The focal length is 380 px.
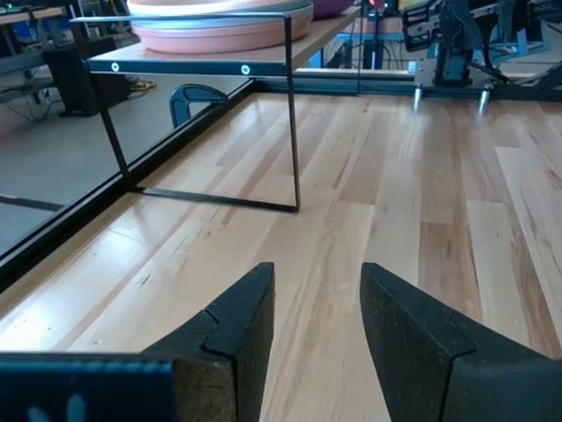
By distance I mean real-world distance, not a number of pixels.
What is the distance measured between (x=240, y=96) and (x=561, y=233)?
555 mm

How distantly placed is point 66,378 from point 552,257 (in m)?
0.36

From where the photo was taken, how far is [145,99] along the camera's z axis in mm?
3862

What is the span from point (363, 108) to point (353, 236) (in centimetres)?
35.7

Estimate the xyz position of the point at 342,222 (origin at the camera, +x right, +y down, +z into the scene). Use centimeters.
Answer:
(5.9, 1.1, 36.5)

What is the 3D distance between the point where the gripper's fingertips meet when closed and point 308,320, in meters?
0.17

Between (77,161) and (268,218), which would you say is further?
(77,161)

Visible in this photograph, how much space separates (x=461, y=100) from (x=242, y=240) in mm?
503

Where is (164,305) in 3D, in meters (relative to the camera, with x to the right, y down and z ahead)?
(-0.088, 0.071, 0.288)

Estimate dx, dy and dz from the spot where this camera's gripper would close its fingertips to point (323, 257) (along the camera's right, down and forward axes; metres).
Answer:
(0.024, 0.019, 0.214)

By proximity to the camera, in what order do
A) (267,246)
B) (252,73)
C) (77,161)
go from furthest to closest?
(77,161), (267,246), (252,73)

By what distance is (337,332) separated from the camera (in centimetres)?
25.7

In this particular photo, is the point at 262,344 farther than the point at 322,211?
No

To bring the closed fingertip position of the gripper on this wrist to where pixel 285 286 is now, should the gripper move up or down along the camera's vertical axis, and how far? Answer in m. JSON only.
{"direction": "down", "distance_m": 0.039}

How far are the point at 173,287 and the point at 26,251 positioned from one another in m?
0.14

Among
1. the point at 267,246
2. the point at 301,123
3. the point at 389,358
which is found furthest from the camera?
the point at 301,123

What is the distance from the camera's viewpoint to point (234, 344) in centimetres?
6.2

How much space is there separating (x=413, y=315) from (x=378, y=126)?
0.53 m

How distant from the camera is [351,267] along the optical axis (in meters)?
0.31

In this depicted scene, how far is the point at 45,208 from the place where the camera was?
7.090 ft

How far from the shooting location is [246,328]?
67mm

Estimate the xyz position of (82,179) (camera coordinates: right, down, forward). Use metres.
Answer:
(-1.274, -0.199, 2.448)

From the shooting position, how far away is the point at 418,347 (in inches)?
2.72

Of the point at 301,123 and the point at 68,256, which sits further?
the point at 301,123

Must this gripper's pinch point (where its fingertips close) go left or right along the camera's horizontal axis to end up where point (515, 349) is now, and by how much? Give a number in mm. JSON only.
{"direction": "right", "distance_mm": 26}

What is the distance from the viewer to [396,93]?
0.69 m

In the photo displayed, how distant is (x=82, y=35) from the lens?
339 mm
